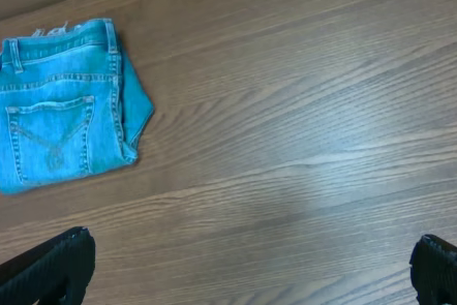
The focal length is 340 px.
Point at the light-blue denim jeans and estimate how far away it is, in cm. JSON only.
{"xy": [58, 105], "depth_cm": 49.1}
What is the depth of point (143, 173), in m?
0.514
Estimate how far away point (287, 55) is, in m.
0.516
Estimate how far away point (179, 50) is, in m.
0.545
